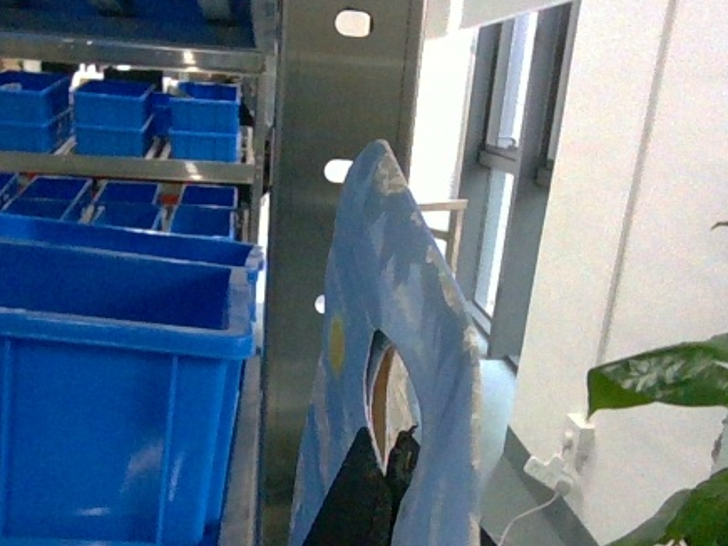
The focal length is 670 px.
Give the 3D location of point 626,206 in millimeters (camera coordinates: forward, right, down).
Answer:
(1400, 530, -133)

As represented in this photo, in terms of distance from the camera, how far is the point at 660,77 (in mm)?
1272

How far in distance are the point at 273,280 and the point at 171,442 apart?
202 millimetres

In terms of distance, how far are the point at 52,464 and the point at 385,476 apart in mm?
376

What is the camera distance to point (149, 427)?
1.314 feet

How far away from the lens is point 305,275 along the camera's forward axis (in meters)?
0.25

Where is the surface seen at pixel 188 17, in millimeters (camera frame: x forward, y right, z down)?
(879, -231, -335)

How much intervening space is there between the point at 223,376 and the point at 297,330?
0.559 ft

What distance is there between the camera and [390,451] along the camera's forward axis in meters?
0.09

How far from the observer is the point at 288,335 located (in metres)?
0.26

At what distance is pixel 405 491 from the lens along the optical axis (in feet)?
0.26

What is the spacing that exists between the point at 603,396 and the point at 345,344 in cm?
88.4

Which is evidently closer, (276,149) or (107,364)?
(276,149)

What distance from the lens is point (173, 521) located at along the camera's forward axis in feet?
1.37

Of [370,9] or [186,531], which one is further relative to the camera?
[186,531]

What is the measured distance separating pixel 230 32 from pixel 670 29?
82.0cm

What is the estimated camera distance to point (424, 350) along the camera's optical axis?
0.277ft

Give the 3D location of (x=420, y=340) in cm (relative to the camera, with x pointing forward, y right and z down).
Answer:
(8.5, 0.7, 0.9)

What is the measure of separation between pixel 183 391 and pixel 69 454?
3.08 inches

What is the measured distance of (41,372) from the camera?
0.39 metres
